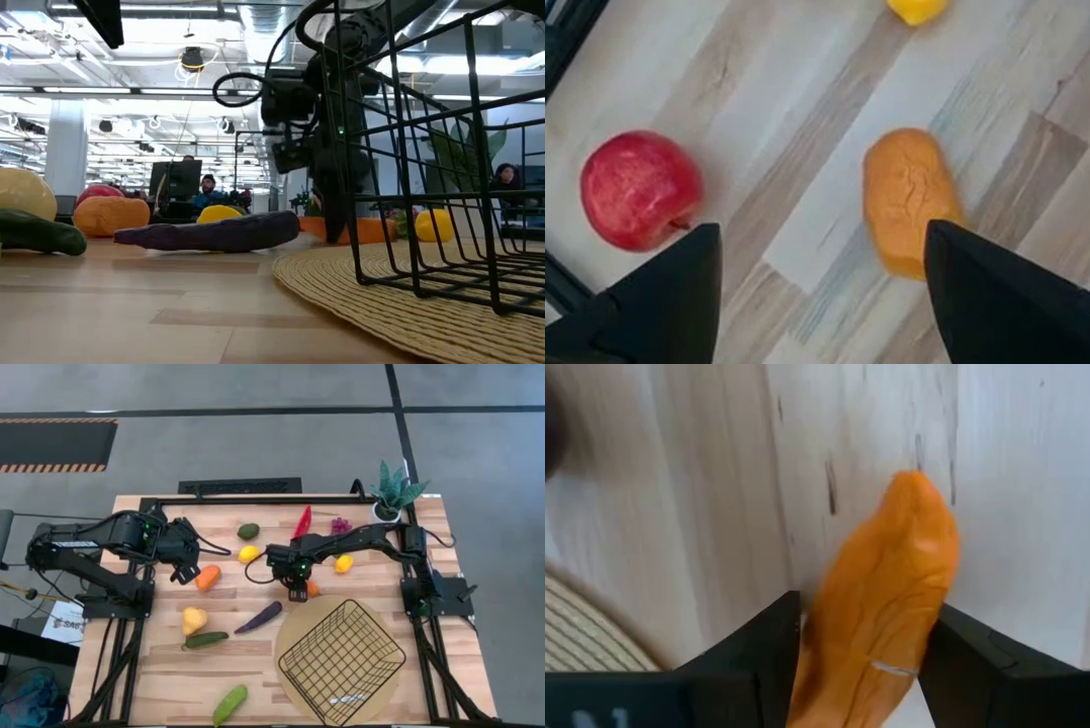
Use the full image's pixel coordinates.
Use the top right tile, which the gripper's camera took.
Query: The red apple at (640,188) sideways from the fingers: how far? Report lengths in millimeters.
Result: 96 mm to the left.
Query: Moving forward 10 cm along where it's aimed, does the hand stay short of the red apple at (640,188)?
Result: Yes.
